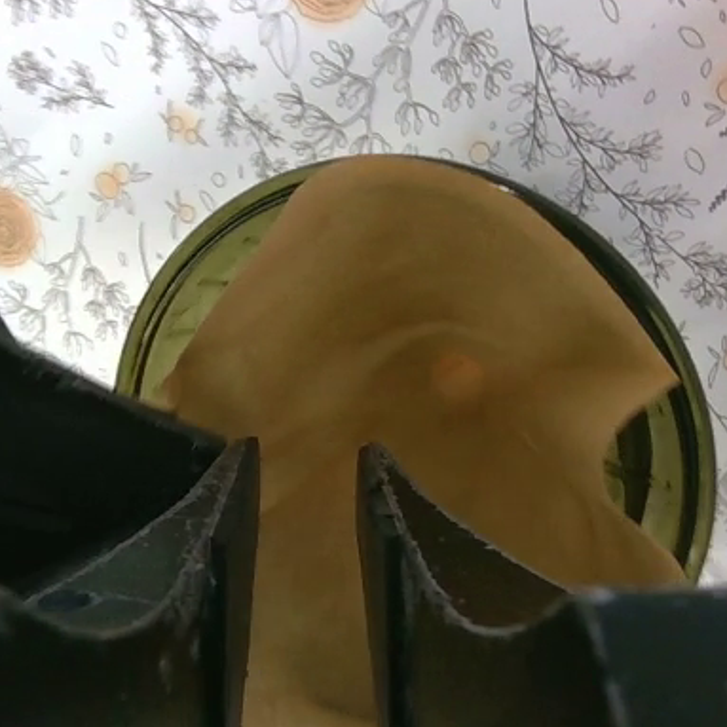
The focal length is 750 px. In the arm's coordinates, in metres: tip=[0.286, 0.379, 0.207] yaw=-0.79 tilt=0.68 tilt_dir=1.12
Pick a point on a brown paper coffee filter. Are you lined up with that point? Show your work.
Brown paper coffee filter: at (321, 357)
Going straight down, the gripper lands at: (315, 443)
Error right in the picture ≈ 0.002 m
Error up in the picture ≈ 0.019 m
Picture right, in the arm's axes = (cos(yaw), sin(yaw)) = (cos(-0.79), sin(-0.79)) = (0.704, -0.710)
Picture up, in the arm's axes = (-sin(yaw), cos(yaw)) = (0.710, 0.704)
Move = error right × picture right + error up × picture up = 0.002 × (0.704, -0.710) + 0.019 × (0.710, 0.704) = (0.015, 0.012) m
Target = tip + move = (0.286, 0.379) + (0.015, 0.012) = (0.301, 0.391) m
Length of the move = √(0.015² + 0.012²) = 0.019 m
Lined up (within 0.02 m)? 0.019 < 0.02, so yes
